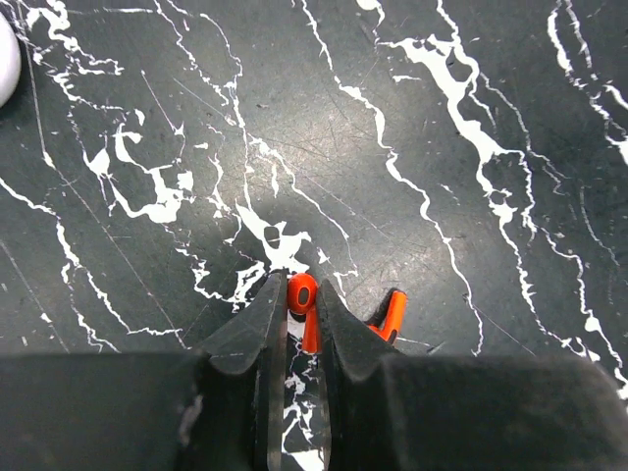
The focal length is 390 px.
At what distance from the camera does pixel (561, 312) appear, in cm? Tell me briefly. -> It's 17.5 cm away.
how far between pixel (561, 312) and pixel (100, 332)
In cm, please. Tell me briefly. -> Close to 20.3 cm.
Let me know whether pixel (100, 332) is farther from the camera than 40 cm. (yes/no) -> No.
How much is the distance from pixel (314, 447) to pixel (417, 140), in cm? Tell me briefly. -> roughly 14.1 cm
